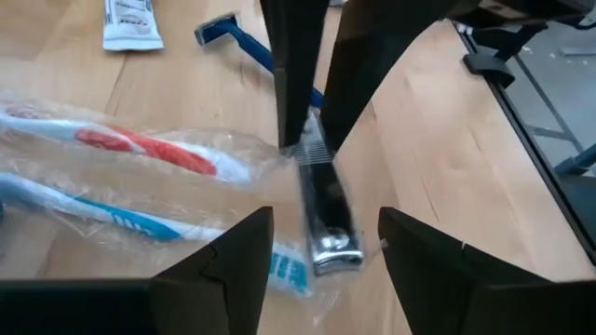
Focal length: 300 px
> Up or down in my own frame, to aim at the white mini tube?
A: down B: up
B
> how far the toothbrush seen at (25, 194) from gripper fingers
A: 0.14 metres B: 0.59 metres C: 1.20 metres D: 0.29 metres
A
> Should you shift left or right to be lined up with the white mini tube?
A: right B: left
B
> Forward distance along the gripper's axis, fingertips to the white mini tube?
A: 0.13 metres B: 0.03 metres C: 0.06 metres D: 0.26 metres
A
